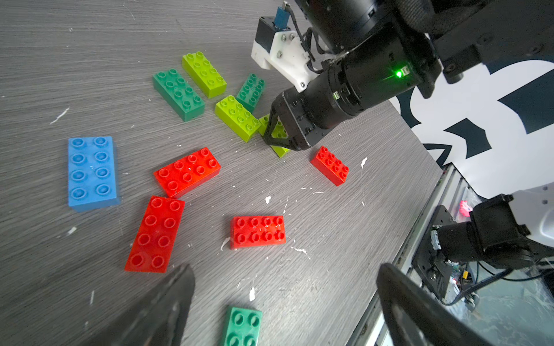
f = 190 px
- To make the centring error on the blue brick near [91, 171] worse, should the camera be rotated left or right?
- Right.
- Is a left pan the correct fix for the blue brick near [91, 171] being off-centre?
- Yes.
